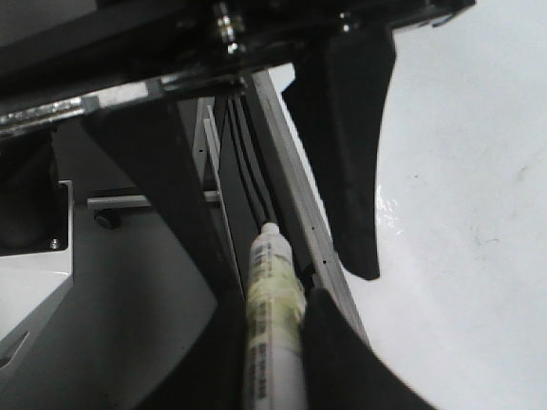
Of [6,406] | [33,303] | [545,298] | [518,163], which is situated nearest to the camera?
[545,298]

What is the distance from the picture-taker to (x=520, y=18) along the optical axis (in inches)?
14.72

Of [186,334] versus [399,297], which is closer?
[399,297]

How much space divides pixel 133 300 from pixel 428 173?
1080 millimetres

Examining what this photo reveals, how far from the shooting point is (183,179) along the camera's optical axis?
5.33 inches

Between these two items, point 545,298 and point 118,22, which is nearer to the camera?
point 118,22

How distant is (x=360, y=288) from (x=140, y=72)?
0.27m

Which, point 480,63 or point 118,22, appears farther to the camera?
point 480,63

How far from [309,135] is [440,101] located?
0.26 meters

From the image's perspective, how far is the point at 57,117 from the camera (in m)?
0.12

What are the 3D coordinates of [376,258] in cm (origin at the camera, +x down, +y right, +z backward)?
(1.9, 3.6, -16.3)

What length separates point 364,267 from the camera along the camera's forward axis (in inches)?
6.42

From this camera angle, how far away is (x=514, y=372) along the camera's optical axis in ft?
0.93

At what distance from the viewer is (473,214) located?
1.092 feet

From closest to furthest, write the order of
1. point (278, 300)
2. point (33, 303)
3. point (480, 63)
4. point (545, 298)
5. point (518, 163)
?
1. point (278, 300)
2. point (545, 298)
3. point (518, 163)
4. point (480, 63)
5. point (33, 303)

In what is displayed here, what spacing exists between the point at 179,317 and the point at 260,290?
1210 mm

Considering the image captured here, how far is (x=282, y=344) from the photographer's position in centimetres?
9.4

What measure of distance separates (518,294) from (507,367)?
0.05 meters

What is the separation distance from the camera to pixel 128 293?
4.222 ft

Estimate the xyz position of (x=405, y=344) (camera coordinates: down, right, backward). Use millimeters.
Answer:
(96, 91, -324)

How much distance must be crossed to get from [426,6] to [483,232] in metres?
0.24

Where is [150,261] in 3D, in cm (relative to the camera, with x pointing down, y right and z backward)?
(16.3, -35.6, -135.3)

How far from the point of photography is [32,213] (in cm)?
40.9
